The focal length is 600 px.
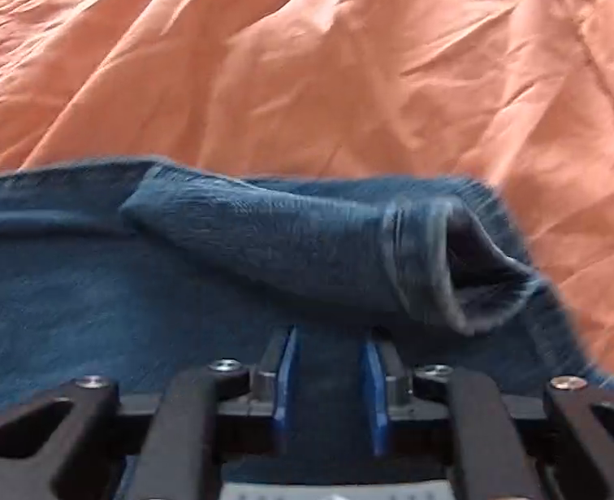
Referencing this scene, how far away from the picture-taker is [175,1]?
285mm

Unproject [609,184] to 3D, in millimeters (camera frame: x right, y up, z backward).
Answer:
(137, 28, -251)

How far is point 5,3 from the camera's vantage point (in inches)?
12.46

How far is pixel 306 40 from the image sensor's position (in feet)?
0.937

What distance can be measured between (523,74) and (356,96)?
8.9 cm

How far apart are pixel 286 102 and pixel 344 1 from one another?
7.4 centimetres

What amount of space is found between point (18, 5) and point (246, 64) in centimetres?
16.1

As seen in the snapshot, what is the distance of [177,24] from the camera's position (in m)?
0.279

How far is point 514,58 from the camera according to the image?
0.297m

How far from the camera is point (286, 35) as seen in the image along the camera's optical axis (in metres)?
0.288

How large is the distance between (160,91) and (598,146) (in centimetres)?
21.0

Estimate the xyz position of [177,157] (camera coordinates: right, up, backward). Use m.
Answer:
(-0.058, 0.041, -0.264)

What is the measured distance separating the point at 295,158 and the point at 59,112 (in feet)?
0.382

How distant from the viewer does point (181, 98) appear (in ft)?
0.894

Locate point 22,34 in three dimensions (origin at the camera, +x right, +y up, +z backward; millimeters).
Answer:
(-163, 118, -302)

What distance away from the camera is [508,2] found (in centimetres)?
32.0

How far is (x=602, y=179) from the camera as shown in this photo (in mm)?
253

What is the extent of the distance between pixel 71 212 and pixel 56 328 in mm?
46
